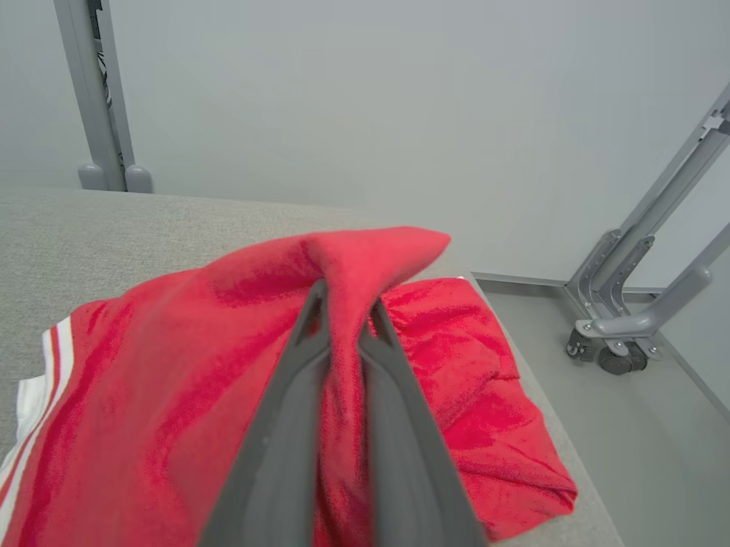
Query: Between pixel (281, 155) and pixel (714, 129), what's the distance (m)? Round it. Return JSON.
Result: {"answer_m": 0.88}
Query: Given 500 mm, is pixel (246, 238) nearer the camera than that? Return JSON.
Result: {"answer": true}
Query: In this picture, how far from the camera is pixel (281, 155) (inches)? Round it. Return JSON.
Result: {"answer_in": 25}
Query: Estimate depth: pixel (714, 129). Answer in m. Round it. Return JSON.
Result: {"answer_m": 0.76}
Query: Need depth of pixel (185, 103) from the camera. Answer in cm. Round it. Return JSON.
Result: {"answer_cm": 56}
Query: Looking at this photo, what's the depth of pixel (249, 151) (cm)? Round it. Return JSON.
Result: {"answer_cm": 63}
